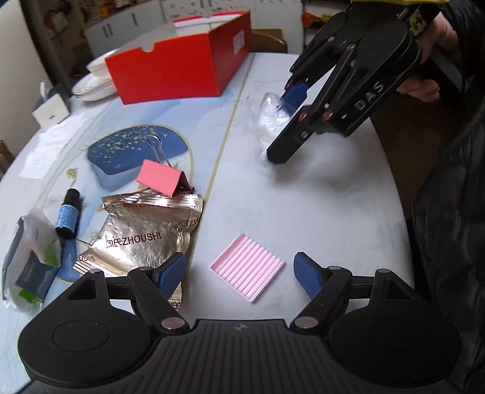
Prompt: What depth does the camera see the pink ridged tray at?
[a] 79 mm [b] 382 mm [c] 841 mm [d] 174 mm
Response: [d] 174 mm

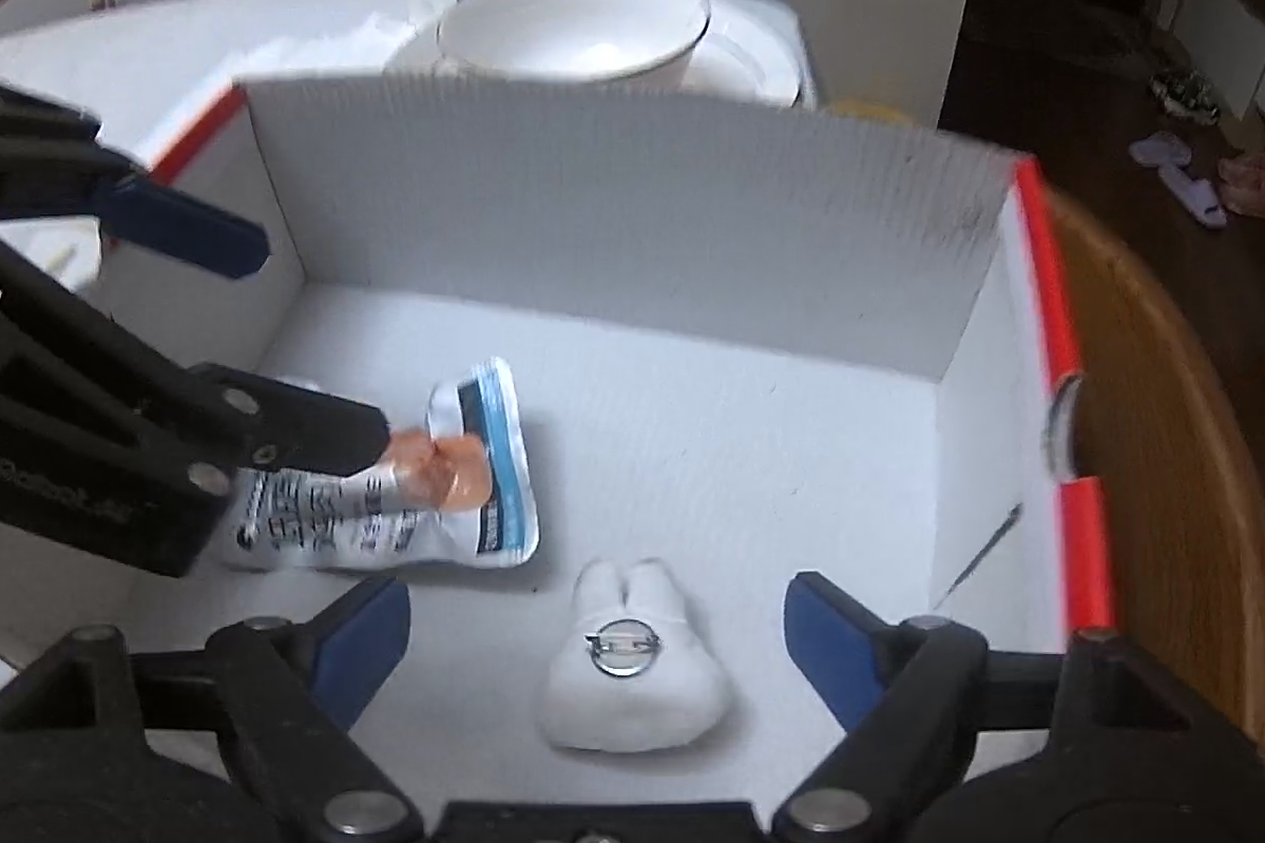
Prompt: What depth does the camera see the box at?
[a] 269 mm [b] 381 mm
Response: [a] 269 mm

